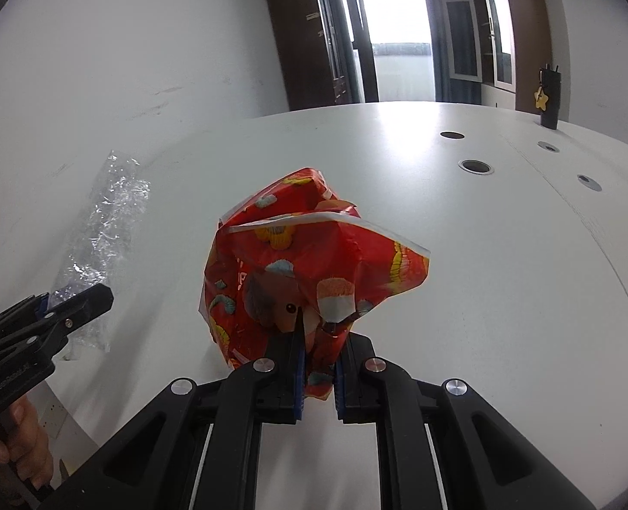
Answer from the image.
the spot at pixel (167, 343) or the spot at pixel (389, 78) in front: the spot at pixel (167, 343)
camera depth of the spot at pixel (454, 120): 58.9 cm
the spot at pixel (493, 58) camera depth: 142.3 cm
